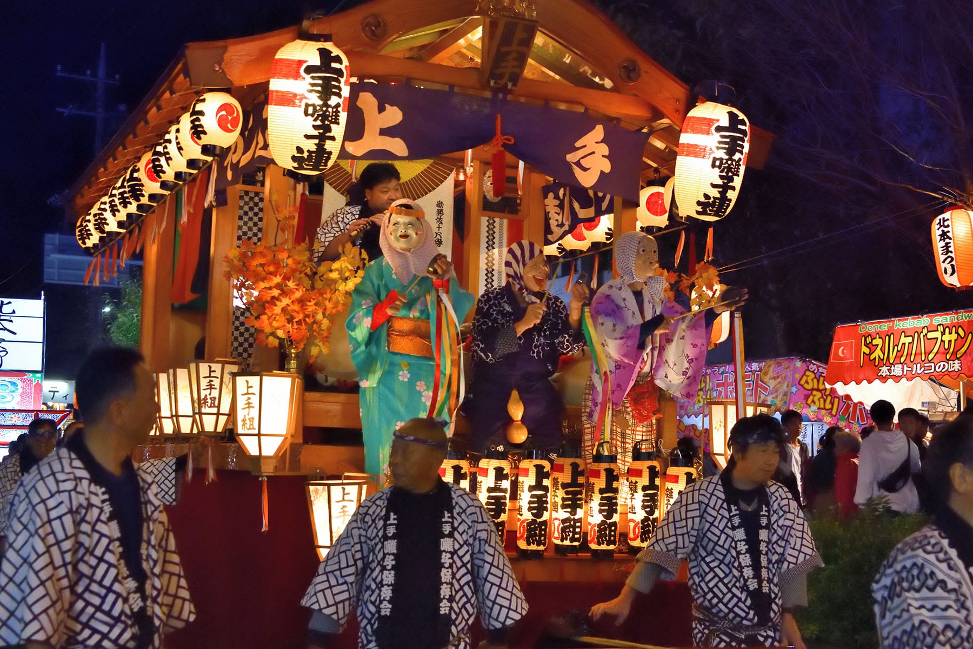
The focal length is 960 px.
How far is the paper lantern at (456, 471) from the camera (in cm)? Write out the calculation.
Endpoints: (464, 451), (451, 483)
Actual size ≈ 26.6 cm
Apparent size = √((464 - 451)² + (483 - 451)²) = 35 px
Depth = focal length × actual size / apparent size = 960 × 26.6 / 35 = 729.6 cm
